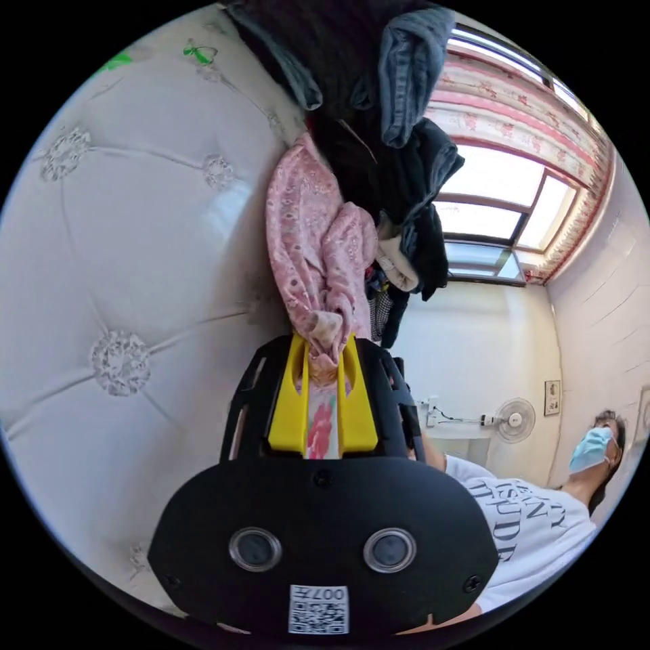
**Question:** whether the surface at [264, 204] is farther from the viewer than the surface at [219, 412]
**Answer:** Yes.

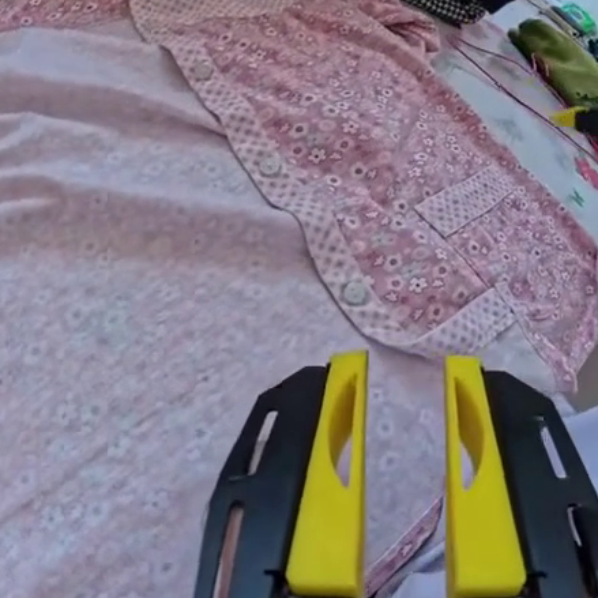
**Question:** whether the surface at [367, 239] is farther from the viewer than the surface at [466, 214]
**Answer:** No.

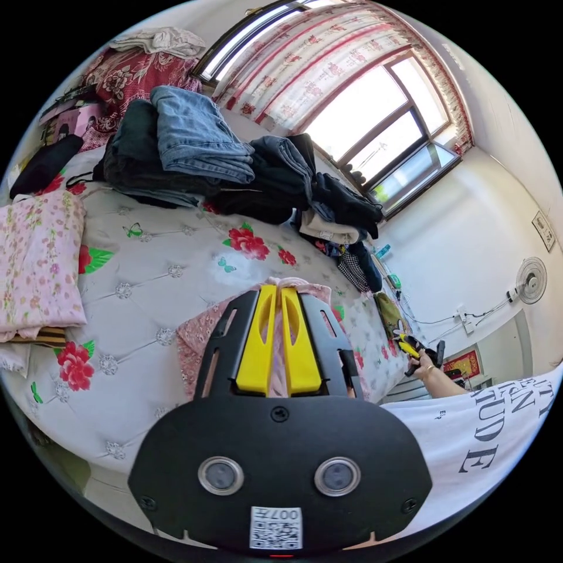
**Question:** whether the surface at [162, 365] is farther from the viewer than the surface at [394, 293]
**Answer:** No.

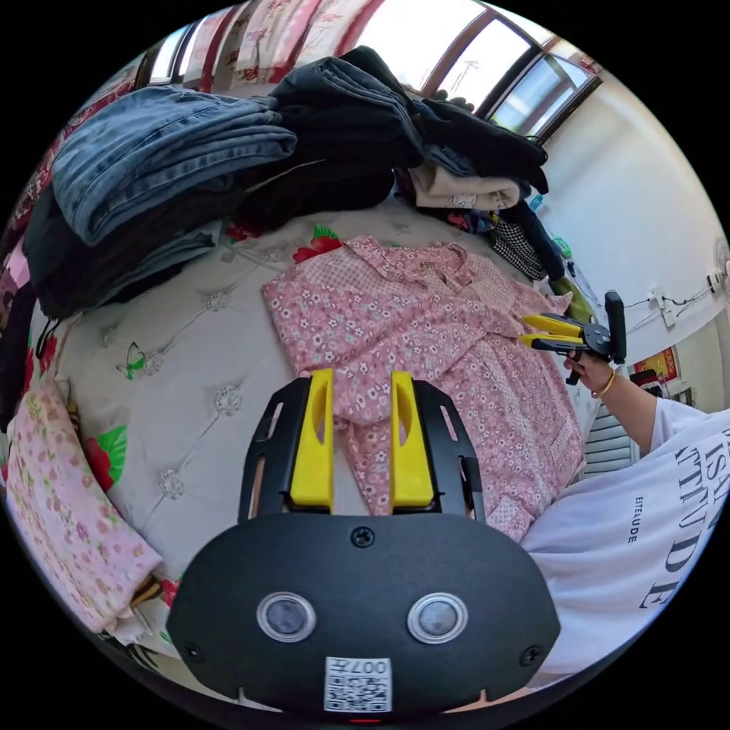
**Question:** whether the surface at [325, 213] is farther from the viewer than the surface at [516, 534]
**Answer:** Yes.

